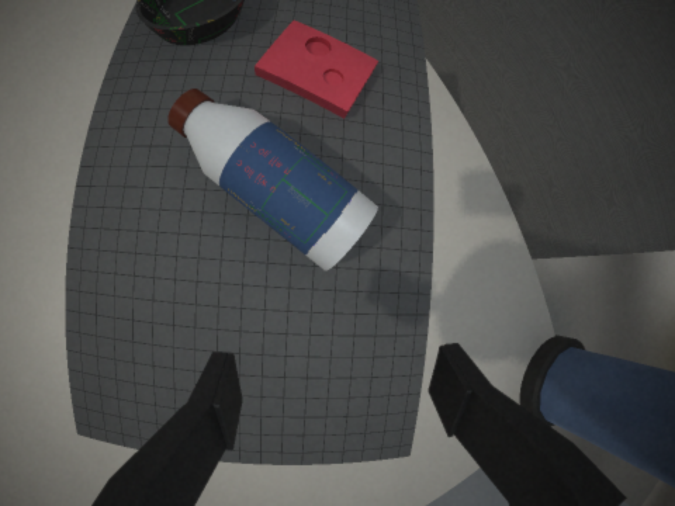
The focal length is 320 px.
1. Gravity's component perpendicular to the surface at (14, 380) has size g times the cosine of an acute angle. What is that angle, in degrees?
0
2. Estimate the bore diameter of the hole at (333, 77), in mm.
16
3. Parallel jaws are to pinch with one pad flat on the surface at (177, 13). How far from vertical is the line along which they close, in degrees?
0
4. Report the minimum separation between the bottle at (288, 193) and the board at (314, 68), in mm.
42
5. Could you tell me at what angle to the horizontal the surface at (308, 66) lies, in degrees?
0
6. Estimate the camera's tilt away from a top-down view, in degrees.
13
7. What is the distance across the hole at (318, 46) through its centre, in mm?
20
